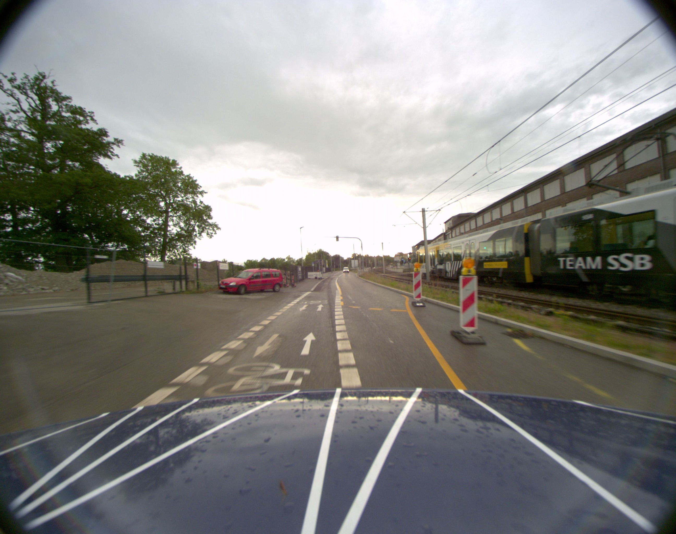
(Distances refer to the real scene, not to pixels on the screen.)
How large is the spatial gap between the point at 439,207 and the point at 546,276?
49.7 feet

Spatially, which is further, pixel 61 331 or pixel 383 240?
pixel 383 240

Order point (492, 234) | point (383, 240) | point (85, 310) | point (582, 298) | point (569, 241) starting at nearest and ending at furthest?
point (85, 310) < point (582, 298) < point (569, 241) < point (492, 234) < point (383, 240)

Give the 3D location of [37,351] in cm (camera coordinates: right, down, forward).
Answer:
(-595, 161, 468)

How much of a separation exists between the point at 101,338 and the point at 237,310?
4.59 m

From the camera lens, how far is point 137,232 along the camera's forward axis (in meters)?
31.2

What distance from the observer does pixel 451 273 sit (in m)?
20.2

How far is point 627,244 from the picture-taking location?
8.48 metres

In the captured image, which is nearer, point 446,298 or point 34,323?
point 34,323

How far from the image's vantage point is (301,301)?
12263 millimetres

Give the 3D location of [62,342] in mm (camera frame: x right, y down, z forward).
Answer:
(-6064, 1598, 5205)

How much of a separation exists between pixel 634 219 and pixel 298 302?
568 inches

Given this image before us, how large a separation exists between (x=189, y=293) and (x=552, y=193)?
53878mm

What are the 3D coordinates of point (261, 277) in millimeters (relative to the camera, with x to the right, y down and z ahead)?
(-5773, 544, 17551)

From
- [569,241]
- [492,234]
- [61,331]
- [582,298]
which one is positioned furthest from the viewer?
[492,234]

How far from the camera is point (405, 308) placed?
27.8 feet

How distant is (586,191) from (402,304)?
43.3 metres

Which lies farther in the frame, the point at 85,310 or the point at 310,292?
the point at 310,292

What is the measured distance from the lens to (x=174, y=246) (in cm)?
4163

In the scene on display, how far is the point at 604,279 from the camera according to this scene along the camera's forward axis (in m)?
8.35

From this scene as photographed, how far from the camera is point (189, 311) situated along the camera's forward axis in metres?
9.26

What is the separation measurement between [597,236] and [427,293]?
20.6 ft

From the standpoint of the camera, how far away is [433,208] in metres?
24.3
